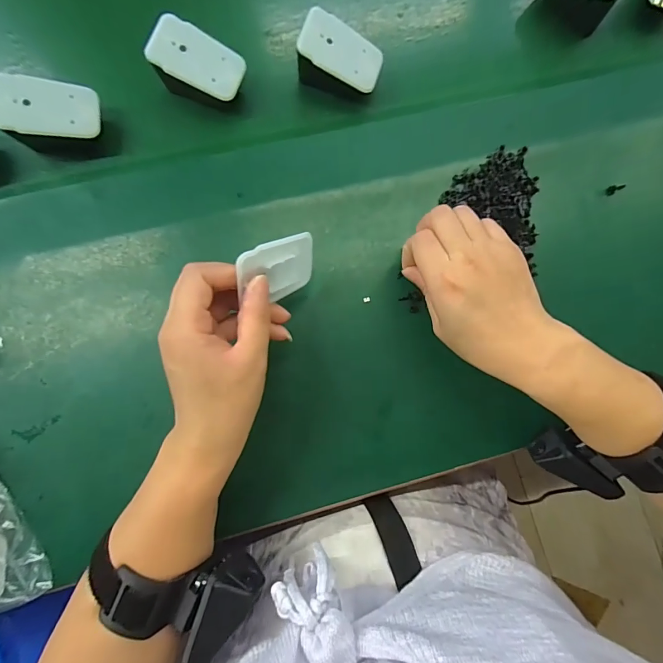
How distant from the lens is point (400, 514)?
1.046 ft

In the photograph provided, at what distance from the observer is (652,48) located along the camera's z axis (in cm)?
36.2

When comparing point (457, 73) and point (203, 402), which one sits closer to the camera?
point (203, 402)

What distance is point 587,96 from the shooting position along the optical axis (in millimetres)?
345

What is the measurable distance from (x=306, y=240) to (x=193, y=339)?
0.11 metres

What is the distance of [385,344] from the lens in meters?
0.32

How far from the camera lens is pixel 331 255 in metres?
0.32

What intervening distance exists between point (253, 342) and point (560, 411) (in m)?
0.20

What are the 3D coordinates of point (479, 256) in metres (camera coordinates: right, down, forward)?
(0.098, -0.050, 0.256)

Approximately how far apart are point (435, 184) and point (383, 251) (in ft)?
0.24

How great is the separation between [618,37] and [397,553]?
1.666 ft

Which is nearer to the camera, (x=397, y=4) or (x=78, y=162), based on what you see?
(x=78, y=162)

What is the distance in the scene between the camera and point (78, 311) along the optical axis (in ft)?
0.98

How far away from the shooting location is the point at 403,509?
0.32 meters

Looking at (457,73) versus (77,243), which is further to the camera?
(457,73)

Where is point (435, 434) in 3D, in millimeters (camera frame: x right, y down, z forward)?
(84, 83, 311)

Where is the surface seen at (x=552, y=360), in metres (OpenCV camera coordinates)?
(0.137, 0.018, 0.241)

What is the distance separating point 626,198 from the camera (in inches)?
13.51

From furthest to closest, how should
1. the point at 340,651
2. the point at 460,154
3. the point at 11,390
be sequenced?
the point at 460,154, the point at 11,390, the point at 340,651

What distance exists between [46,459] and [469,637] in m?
0.30

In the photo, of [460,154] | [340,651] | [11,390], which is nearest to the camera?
[340,651]

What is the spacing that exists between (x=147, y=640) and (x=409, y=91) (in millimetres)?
448

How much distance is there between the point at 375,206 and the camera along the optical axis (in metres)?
0.33
